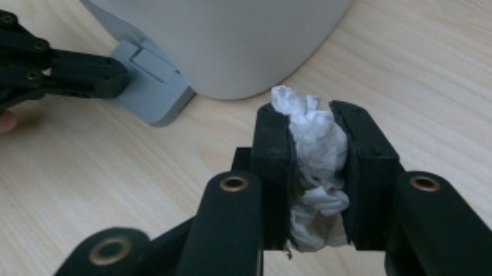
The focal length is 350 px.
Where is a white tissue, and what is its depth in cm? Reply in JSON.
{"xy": [319, 203], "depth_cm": 8.6}
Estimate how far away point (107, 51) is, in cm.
25.9
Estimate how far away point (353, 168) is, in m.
0.083
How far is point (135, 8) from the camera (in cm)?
14.9
